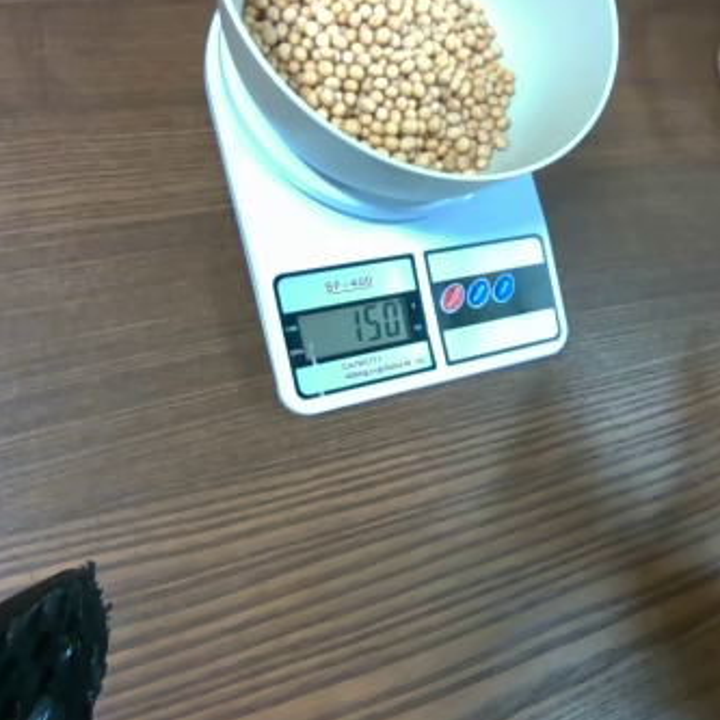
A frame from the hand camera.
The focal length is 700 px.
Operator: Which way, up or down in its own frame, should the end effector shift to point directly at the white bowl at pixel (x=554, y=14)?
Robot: For pointing at the white bowl at pixel (x=554, y=14), the required vertical shift in gripper coordinates is up.
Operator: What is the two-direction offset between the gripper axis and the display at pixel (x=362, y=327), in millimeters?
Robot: The sideways and vertical offset from the gripper's axis to the display at pixel (x=362, y=327) is 38 millimeters to the left and 52 millimeters down.
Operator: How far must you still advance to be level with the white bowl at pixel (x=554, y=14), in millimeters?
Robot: 285 millimeters ahead.
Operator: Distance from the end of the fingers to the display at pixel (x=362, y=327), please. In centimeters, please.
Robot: 23.0 centimeters from the fingertips.
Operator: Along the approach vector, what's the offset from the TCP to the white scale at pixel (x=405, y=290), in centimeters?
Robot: About 23.7 centimeters.
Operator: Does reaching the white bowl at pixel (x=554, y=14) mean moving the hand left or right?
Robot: Right.
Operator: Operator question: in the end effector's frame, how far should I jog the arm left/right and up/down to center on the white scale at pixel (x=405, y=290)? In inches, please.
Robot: It's 0.8 inches to the left and 1.6 inches down.
